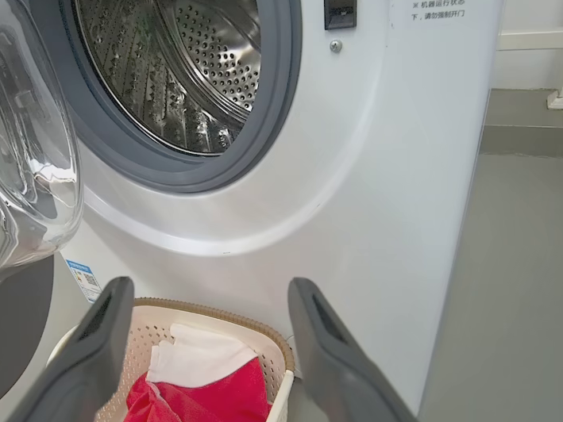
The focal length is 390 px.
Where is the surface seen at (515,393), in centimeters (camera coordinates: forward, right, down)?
(56.7, 31.6, 25.0)

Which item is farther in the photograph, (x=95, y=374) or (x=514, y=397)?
(x=514, y=397)

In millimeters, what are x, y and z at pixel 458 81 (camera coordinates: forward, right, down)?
(296, 114, -84)

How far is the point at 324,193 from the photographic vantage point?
1.259ft

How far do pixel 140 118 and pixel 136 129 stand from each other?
0.074 feet

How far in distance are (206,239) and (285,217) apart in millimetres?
128

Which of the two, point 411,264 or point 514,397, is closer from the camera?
point 411,264

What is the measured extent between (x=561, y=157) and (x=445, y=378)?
760 millimetres

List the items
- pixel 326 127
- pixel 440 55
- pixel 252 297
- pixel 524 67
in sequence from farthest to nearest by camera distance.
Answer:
pixel 524 67, pixel 252 297, pixel 326 127, pixel 440 55

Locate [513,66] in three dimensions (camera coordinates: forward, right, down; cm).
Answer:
(124.2, 61.9, -38.8)

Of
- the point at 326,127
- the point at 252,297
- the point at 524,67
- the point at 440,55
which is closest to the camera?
the point at 440,55

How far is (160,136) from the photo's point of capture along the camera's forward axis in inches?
22.51

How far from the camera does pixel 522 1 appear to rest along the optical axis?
1137 mm

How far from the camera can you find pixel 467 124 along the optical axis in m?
0.308

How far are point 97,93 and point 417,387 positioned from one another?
0.564m

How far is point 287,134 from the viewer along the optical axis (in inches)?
15.26

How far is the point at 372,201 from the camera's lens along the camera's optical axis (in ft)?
1.201

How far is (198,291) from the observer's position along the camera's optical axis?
54.3cm

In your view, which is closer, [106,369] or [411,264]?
[106,369]

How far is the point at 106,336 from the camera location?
0.253 ft

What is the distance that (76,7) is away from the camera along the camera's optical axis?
0.485 meters

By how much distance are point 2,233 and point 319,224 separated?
0.926 ft

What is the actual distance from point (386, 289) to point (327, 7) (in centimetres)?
25.9
